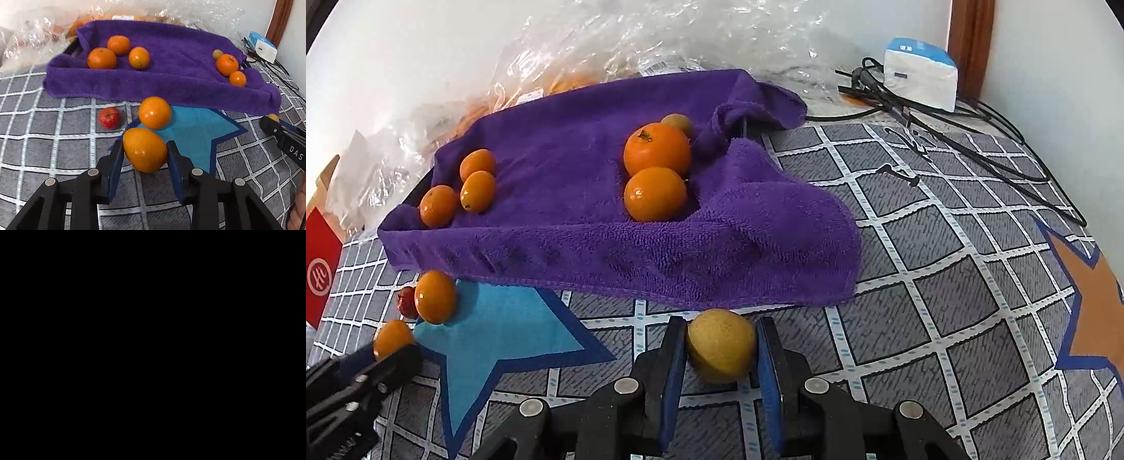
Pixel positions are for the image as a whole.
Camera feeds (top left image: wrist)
Prompt: which is nearer, the red apple at [109, 117] or the orange at [144, 150]
Response: orange

Prompt: how far is it the orange at [144, 150] to the red apple at [109, 117]
Answer in mm. A rough figure will do. Leave out the unit.
Response: 55

Prompt: Looking at the orange at [144, 150], how wide is it, in mm? A rough figure will do. Leave out the unit.
Response: 31

Prompt: How broad is the red apple at [109, 117], in mm? A rough figure will do. Leave out the unit.
Response: 23

Prompt: What's the camera depth reading for the purple towel at [170, 75], in mm? A rough figure will do. Leave out the unit.
Response: 154

